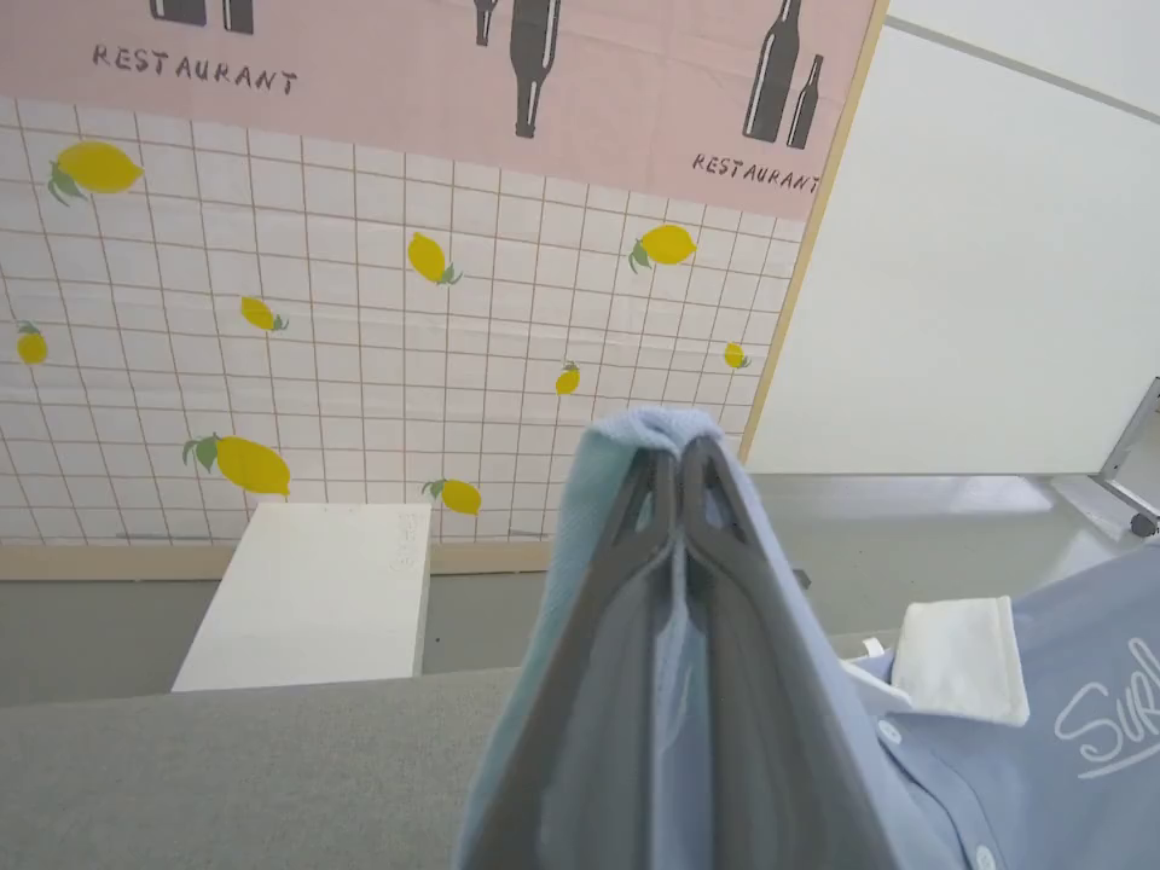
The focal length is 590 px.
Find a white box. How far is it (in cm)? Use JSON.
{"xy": [307, 592], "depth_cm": 67.8}
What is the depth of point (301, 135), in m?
0.583
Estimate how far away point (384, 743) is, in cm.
33.7
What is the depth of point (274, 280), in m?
0.645
